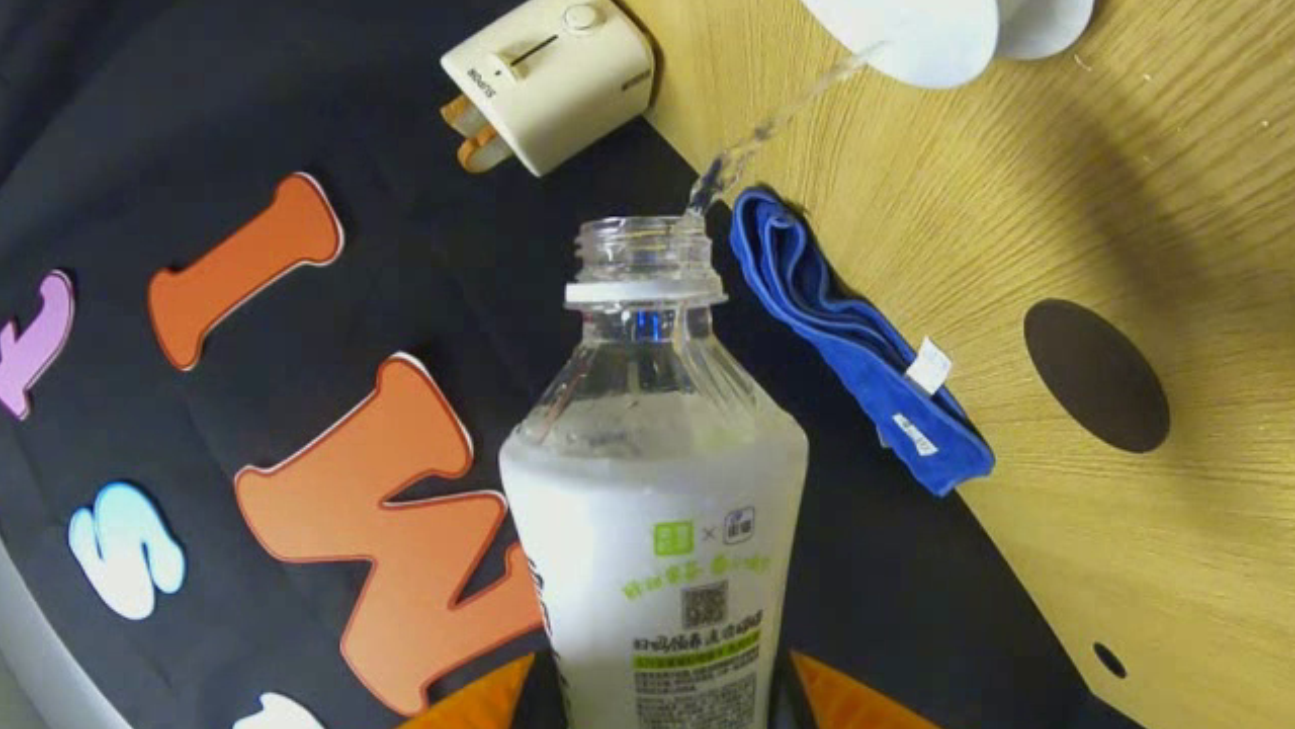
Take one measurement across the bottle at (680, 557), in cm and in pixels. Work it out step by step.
Actual size ≈ 4.5 cm
Endpoints: (539, 587), (791, 535)
Apparent size = √((791 − 539)² + (587 − 535)²) = 257 px
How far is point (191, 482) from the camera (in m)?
0.67
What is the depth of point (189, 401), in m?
0.66
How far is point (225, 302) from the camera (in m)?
0.66
